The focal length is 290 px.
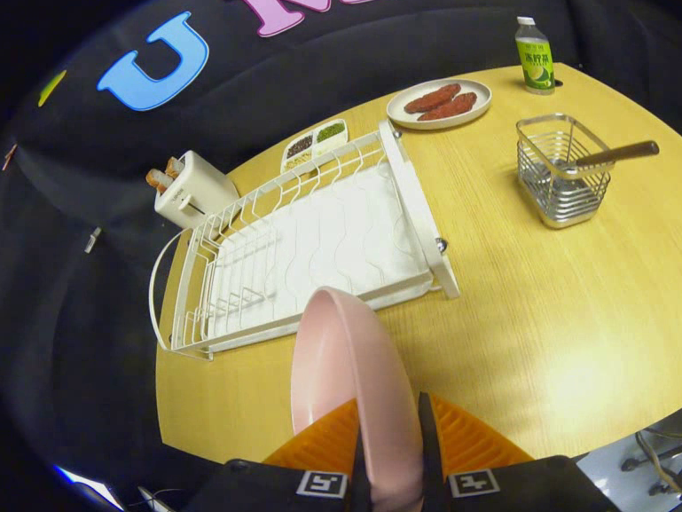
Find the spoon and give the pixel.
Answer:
(612,156)

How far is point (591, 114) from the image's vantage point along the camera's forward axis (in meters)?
0.30

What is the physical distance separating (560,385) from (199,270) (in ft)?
2.12

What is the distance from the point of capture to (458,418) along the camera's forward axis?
9.7 cm

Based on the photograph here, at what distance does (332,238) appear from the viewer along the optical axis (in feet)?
1.30

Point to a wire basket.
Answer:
(560,171)

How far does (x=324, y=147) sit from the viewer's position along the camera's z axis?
0.54 meters

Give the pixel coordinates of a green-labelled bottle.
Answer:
(535, 56)

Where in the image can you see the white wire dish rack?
[305, 242]

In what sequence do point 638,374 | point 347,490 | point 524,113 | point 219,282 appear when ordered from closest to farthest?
1. point 347,490
2. point 638,374
3. point 524,113
4. point 219,282

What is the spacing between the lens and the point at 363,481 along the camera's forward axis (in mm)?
63

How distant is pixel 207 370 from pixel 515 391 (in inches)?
18.48

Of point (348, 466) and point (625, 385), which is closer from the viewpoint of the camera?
point (348, 466)

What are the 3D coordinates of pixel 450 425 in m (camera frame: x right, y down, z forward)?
(0.041, 0.078, 0.092)

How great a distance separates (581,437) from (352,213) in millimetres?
407

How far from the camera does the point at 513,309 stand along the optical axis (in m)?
0.24

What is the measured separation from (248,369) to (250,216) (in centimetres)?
32.8

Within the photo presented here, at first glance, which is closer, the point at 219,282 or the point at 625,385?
the point at 625,385

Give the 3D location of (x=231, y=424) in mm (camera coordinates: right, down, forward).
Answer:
(-187, 283, 353)

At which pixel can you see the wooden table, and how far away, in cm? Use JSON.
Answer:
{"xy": [589, 322], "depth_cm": 18.5}

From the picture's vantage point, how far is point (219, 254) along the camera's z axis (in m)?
0.55

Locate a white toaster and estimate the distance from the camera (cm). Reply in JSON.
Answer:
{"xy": [192, 191], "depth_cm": 49.9}

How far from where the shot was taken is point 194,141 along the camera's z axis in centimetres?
68.6
